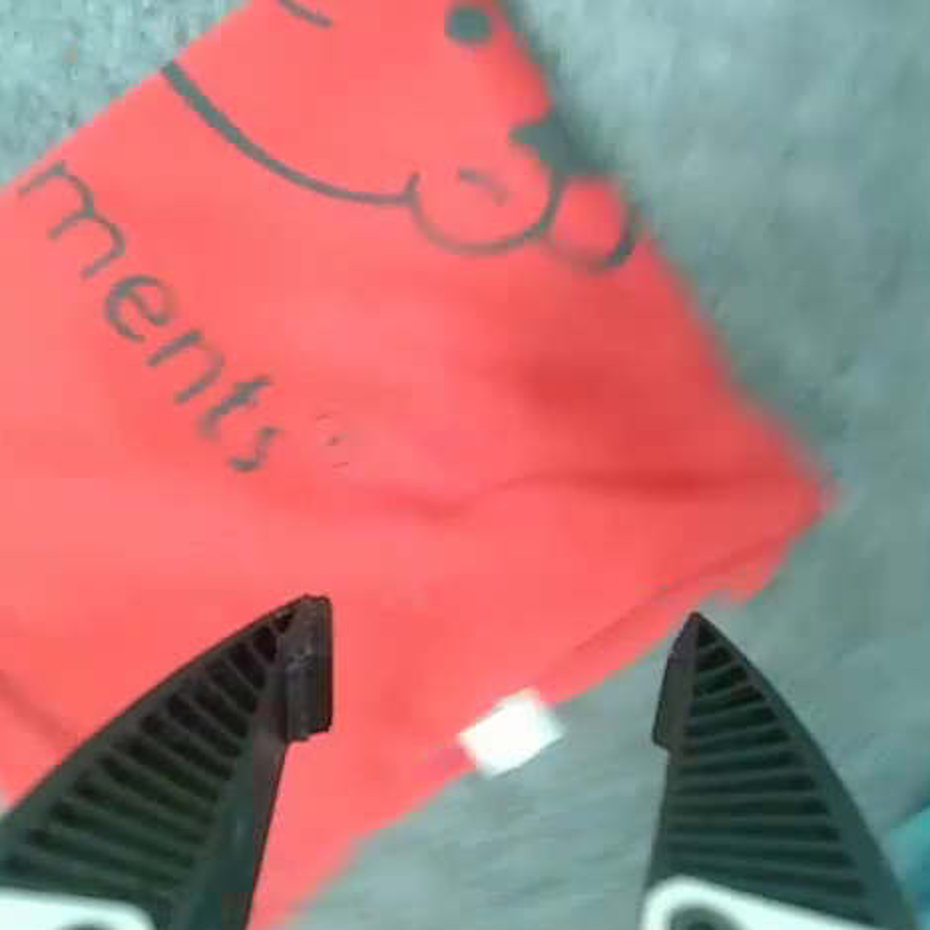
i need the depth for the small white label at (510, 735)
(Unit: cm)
It's 22 cm away.
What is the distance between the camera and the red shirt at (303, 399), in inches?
8 in, roughly.
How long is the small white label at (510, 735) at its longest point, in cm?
About 2 cm, I think.
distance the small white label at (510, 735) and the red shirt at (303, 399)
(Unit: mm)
It's about 96 mm.
